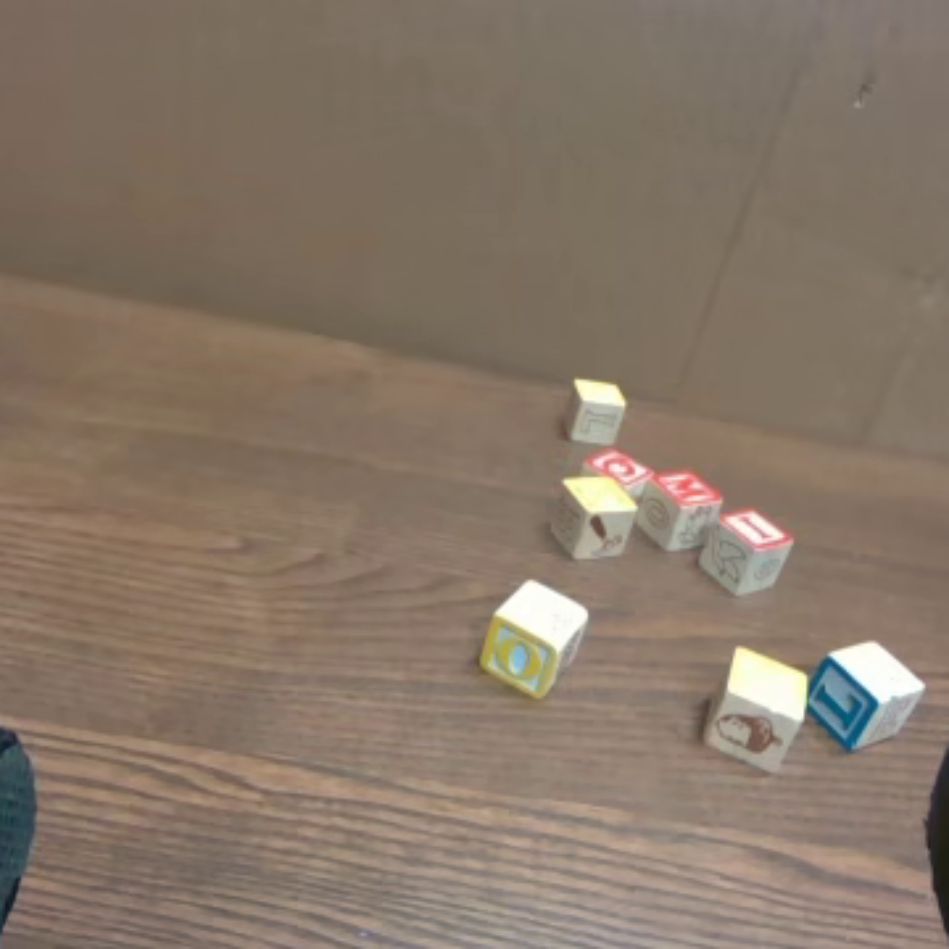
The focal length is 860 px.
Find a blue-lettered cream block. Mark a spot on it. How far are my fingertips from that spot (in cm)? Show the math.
Where the fingertips would meet: at (460, 779), depth: about 9.5 cm
Blue-lettered cream block: at (868, 689), depth: about 34.1 cm
Forward = object depth - fingertip depth = 34.1 - 9.5 = 24.6 cm
Right of the fingertips: about 16.1 cm
Down from the fingertips: about 5.2 cm
Total distance = sqrt(forward^2 + right^2 + down^2) = sqrt(24.6^2 + 16.1^2 + 5.2^2) = 29.9 cm
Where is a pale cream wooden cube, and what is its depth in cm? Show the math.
Position in the image: (757, 715)
Opposite edges: (737, 758), (779, 662)
Apparent size = sqrt((779 - 737)^2 + (758 - 662)^2) = 105 px
Physical size: about 4.1 cm
Distance = focal length * physical size / apparent size = 860 * 4.1 / 105 = 33.6 cm
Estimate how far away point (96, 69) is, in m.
0.536
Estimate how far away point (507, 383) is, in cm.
60.2
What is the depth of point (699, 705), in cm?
36.1
